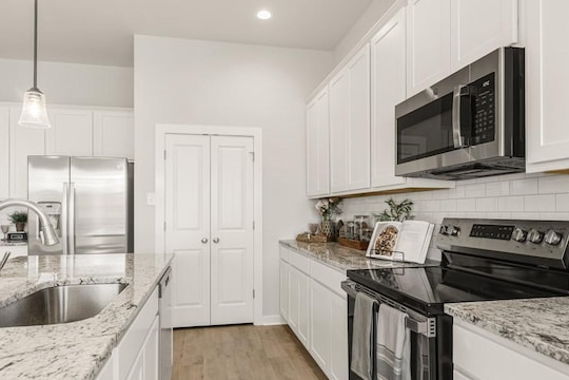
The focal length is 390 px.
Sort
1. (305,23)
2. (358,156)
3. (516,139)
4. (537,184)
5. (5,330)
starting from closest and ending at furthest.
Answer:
(5,330), (516,139), (537,184), (358,156), (305,23)

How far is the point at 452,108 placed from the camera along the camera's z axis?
1.65 meters

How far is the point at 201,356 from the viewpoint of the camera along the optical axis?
3171 millimetres

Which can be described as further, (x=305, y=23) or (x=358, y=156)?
(x=305, y=23)

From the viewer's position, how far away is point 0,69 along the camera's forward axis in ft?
15.2

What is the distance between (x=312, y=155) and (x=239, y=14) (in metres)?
1.49

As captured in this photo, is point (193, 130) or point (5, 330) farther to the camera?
point (193, 130)

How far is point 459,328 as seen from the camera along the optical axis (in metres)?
1.25

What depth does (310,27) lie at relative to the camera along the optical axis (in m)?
3.86

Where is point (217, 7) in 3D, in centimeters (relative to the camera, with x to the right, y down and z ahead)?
(-60, -162, 349)

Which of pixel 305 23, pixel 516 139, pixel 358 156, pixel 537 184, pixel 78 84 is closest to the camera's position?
pixel 516 139

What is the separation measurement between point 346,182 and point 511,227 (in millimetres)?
1447

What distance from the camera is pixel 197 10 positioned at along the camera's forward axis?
352 centimetres

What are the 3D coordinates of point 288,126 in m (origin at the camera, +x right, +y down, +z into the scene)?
(0.04, -0.70, 4.28)

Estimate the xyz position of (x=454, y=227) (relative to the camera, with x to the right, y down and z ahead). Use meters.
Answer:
(0.92, 0.20, 2.08)

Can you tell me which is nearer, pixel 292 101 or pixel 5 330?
pixel 5 330

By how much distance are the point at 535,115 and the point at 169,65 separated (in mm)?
3562

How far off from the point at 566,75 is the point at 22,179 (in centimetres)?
489

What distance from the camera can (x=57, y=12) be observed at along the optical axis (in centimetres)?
354

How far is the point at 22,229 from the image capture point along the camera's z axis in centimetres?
429

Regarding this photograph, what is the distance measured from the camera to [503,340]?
1.07 m

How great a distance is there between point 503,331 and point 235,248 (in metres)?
3.26

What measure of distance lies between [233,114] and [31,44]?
2294 millimetres
